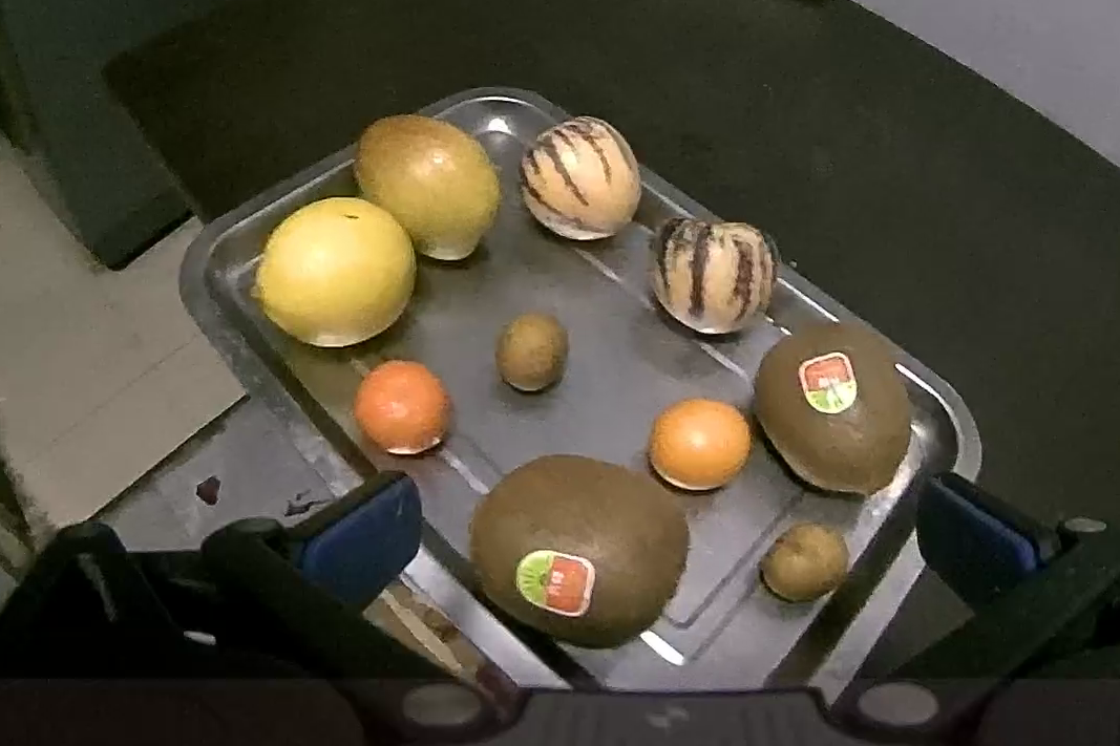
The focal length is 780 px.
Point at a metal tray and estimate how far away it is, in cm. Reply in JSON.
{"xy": [951, 419], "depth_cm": 30.4}
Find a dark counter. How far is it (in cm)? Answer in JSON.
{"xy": [978, 192], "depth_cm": 43.8}
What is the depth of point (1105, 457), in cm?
32.4
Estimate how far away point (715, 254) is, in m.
0.293
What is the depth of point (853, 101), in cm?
47.4
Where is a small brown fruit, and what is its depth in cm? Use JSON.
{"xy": [532, 353], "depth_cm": 27.8}
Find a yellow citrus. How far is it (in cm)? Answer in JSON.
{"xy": [336, 271], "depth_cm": 25.6}
